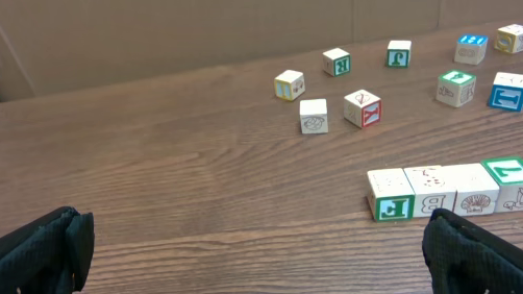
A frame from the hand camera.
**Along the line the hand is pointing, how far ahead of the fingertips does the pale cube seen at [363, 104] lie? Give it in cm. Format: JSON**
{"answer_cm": 27.1}

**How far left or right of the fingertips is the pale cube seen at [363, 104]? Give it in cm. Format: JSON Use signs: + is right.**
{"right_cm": 13.2}

